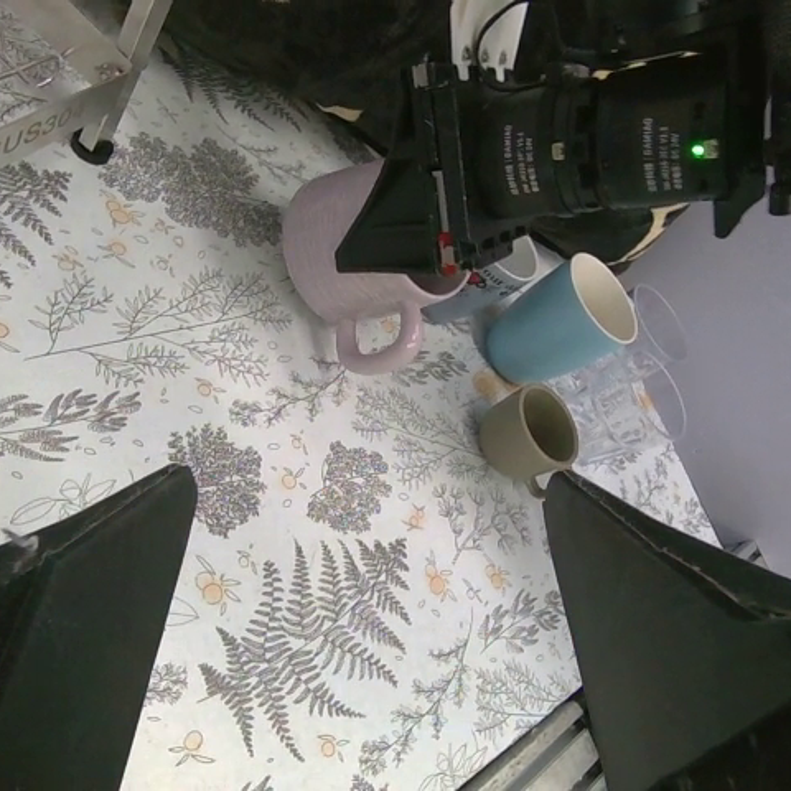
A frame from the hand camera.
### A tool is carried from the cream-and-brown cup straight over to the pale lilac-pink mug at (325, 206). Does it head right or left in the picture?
left

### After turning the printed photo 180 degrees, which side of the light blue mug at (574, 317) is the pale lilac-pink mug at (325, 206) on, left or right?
right

